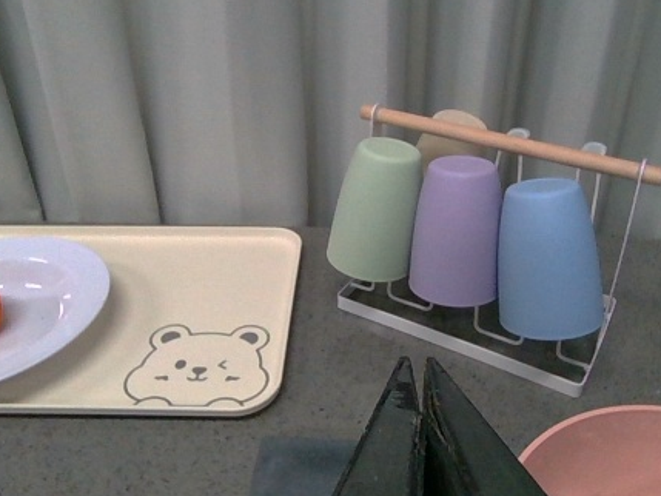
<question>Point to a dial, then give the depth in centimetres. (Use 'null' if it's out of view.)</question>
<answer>null</answer>
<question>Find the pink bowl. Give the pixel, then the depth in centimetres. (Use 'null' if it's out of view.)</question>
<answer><658, 467>, 34.0 cm</answer>
